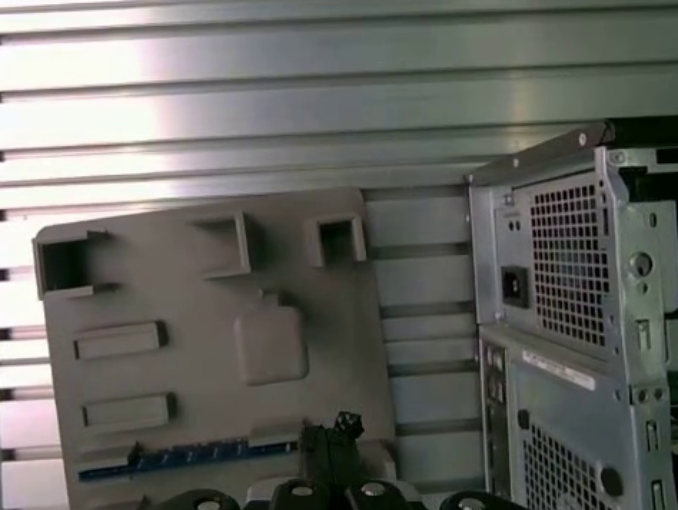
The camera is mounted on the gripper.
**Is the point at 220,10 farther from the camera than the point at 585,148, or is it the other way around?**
the point at 220,10

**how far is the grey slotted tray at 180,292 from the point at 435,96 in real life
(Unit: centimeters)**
21.5 centimetres

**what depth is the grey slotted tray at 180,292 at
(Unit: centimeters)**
36.4 centimetres

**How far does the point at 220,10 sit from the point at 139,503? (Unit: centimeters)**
32.7 centimetres

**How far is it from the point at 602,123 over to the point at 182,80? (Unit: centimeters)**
26.1 centimetres

